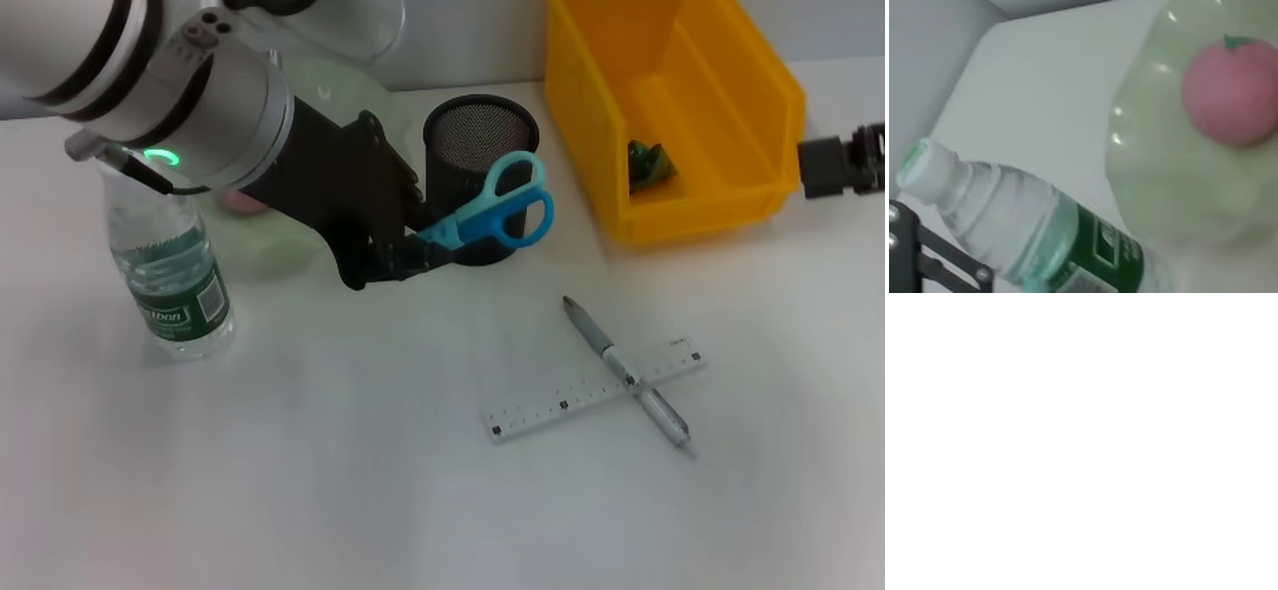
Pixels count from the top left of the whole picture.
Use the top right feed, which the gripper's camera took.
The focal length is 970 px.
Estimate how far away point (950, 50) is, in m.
1.03
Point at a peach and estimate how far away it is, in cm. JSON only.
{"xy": [1235, 90], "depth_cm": 55.8}
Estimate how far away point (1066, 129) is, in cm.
78.7
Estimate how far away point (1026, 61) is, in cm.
91.7
